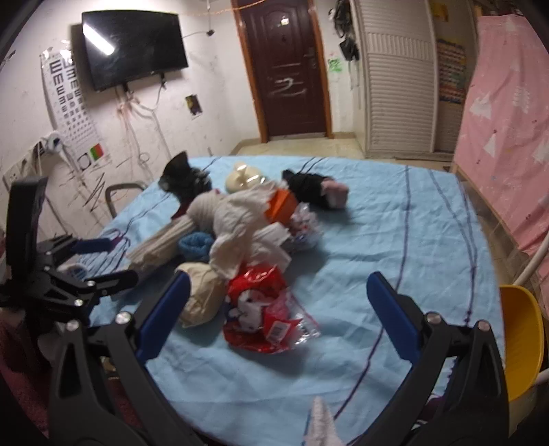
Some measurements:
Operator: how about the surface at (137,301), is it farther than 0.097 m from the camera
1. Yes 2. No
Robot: 1. Yes
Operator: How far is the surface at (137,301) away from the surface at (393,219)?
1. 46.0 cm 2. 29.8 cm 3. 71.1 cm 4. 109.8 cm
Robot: 2. 29.8 cm
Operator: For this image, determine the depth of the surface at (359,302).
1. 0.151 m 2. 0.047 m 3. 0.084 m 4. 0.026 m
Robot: 1. 0.151 m
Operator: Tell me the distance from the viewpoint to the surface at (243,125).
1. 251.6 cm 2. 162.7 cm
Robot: 1. 251.6 cm
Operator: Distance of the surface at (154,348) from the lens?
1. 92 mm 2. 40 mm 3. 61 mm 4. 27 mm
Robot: 3. 61 mm
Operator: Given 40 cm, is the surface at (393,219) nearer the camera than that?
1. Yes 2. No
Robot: 1. Yes
